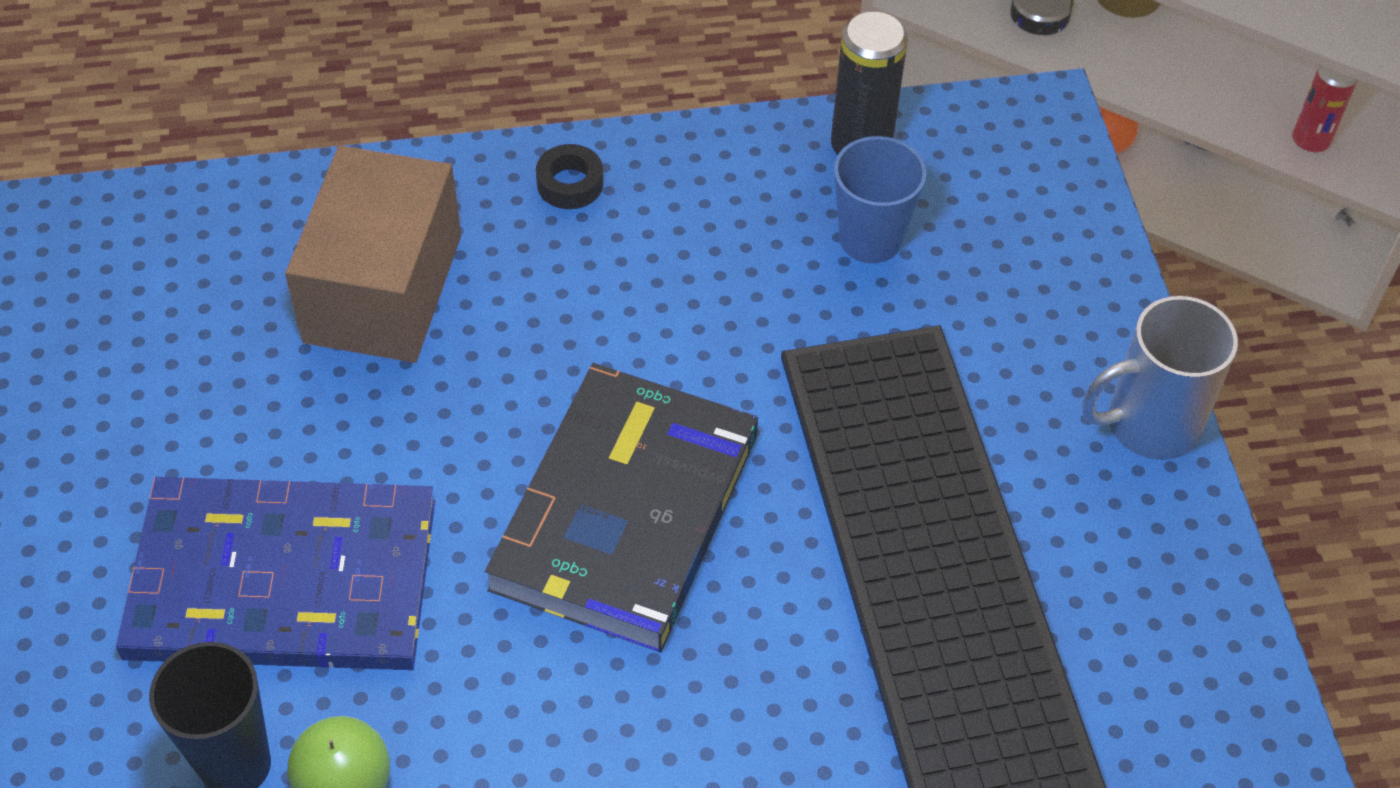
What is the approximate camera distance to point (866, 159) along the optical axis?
5.117 feet

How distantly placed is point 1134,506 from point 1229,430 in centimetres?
123.6

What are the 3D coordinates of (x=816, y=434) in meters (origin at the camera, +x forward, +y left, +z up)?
(1.467, -0.089, -0.031)

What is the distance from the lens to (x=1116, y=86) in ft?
8.769

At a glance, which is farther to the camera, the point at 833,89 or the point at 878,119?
the point at 833,89

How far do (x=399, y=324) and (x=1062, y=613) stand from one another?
21.33 inches

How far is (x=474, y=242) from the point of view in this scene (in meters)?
1.587

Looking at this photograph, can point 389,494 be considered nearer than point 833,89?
Yes

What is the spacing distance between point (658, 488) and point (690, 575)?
0.072 meters

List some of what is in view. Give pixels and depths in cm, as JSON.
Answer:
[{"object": "book", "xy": [623, 506], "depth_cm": 140.9}]

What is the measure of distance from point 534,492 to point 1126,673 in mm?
445

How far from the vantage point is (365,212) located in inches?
58.51

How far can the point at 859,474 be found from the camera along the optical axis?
1.443 meters

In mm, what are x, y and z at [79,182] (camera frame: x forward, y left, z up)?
(1616, 520, 177)

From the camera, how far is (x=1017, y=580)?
4.583 feet

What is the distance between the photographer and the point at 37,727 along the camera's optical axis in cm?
133.2

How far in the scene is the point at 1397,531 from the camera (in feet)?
8.316

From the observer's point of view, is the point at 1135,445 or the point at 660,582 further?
the point at 1135,445
